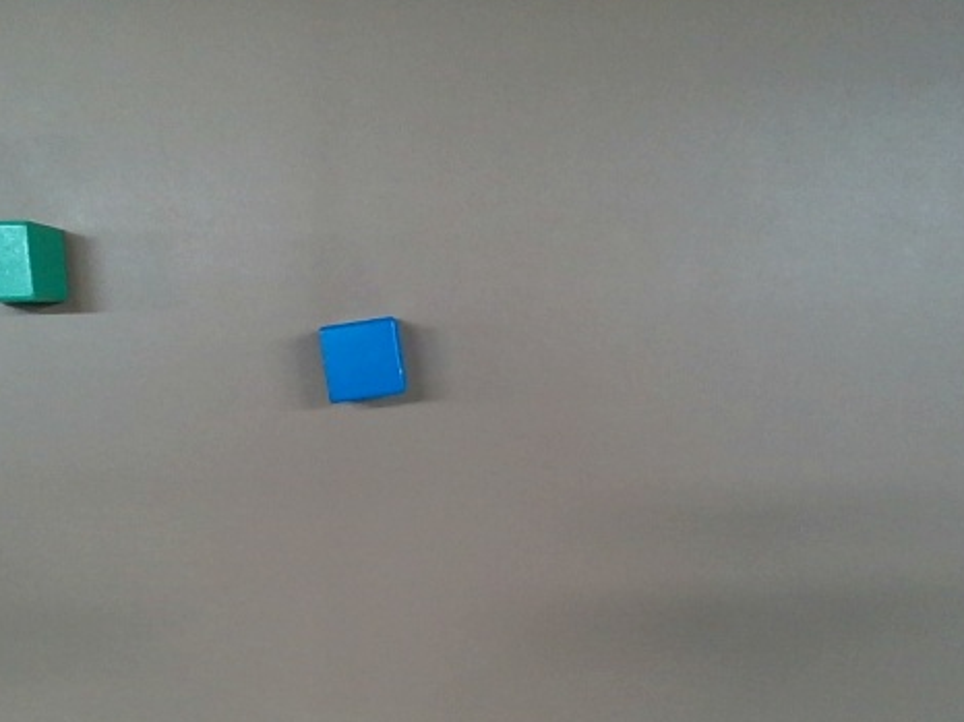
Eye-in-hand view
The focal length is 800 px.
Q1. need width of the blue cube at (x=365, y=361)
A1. Approximately 5.4cm.

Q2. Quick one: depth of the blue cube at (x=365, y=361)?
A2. Estimated at 51.6cm.

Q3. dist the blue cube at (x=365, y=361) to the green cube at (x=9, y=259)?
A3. approx 23.7cm

